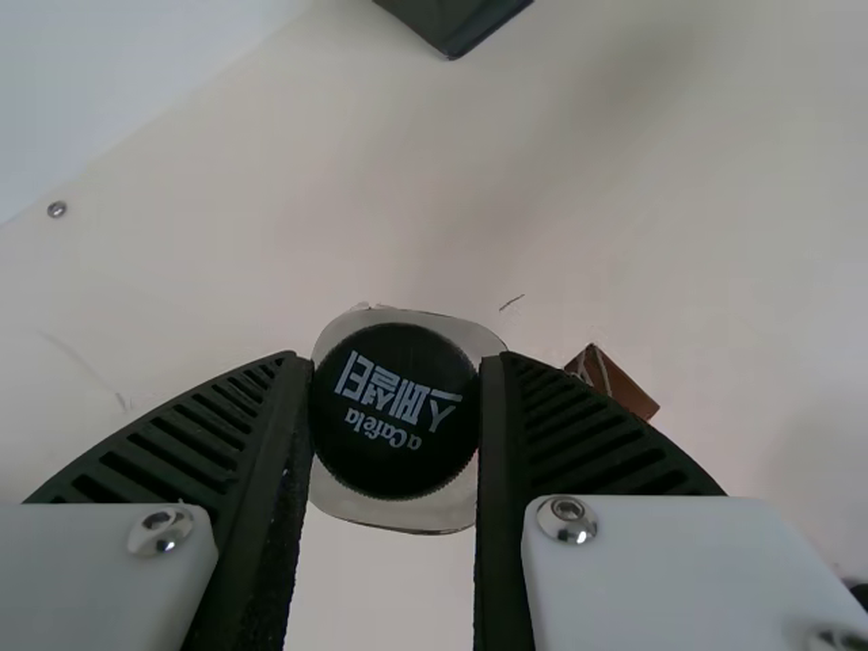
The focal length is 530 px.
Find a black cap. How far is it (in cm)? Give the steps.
Pixel: (396, 387)
Opposite edges: (393, 323), (393, 498)
Apparent size = 498 - 323 = 175 px
True size ≈ 3.8 cm
Depth = focal length × true size / apparent size = 530 × 3.8 / 175 = 11.5 cm
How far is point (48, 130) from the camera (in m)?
0.38
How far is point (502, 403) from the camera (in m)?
0.10
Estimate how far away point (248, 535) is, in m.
0.07
